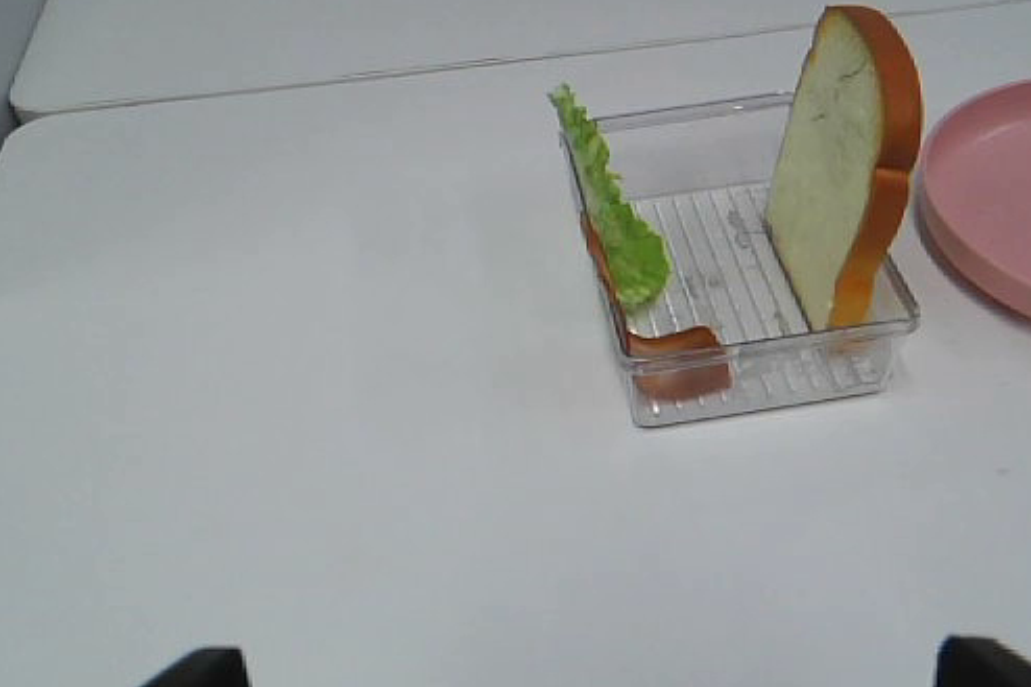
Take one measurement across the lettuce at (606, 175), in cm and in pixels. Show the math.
True span ≈ 10.7 cm
Edge pixels: (582, 108), (651, 298)
Apparent span = √((651 − 582)² + (298 − 108)²) = 202 px
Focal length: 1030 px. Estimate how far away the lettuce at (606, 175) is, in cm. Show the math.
Distance from the camera = focal length × true span / apparent span = 1030 × 10.7 / 202 = 54.6 cm
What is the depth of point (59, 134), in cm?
65.5
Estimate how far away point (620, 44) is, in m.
0.706
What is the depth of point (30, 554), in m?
0.441
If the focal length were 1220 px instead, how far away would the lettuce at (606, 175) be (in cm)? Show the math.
Distance from the camera = focal length × true span / apparent span = 1220 × 10.7 / 202 = 64.6 cm
